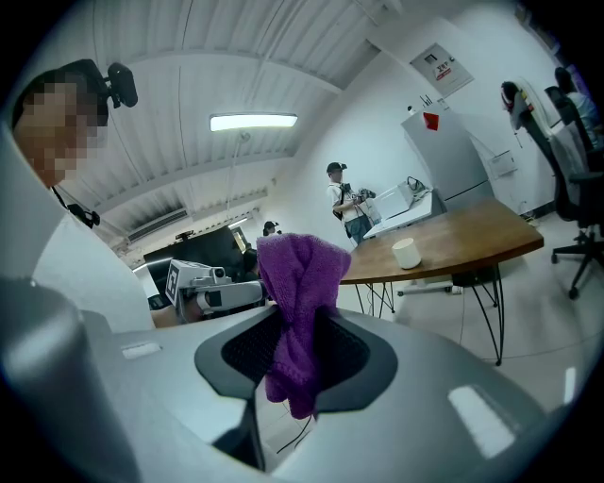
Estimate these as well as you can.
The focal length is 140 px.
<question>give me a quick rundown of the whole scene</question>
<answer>It's a bright indoor room with white walls, a corrugated ceiling and a wooden table with a pale cup on it. A gripper in the foreground is holding a purple cloth, and a few people are around, including one standing by the far wall in a dark cap. There's also a tall fridge at the back and an office chair on the right.</answer>
<question>I want to know how far the mug at x=407, y=253 is from the surface at x=418, y=324.</question>
<answer>That's roughly 0.94 m.</answer>
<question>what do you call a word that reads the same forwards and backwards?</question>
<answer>It's called a palindrome.</answer>
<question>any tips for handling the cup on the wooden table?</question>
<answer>Grip it gently around its sides and keep it upright in case there's something in it.</answer>
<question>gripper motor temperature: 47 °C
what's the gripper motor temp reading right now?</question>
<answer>The gripper motor is at 47 °C.</answer>
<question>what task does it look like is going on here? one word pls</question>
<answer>Wiping</answer>
